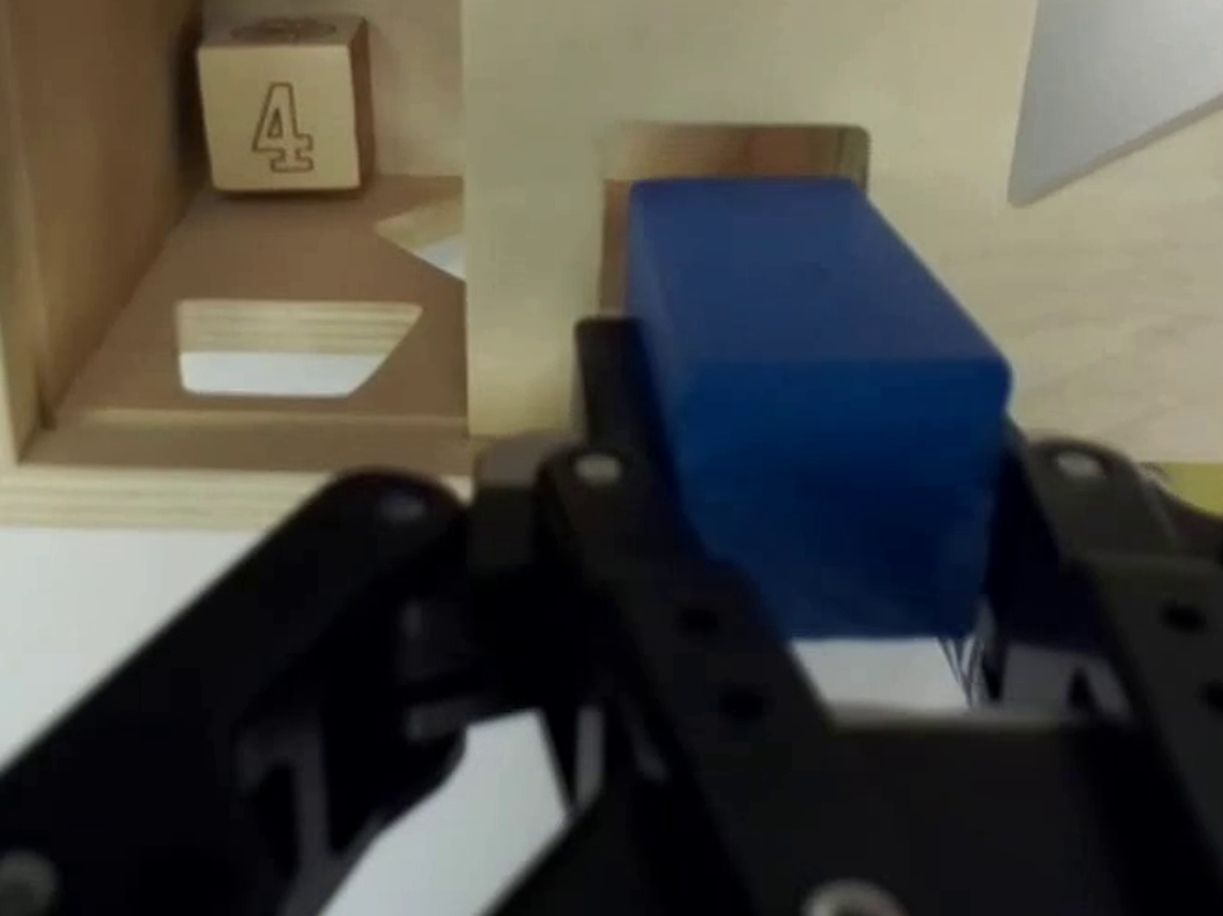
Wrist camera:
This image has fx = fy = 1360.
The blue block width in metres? about 0.032 m
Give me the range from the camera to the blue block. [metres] about 0.124 m
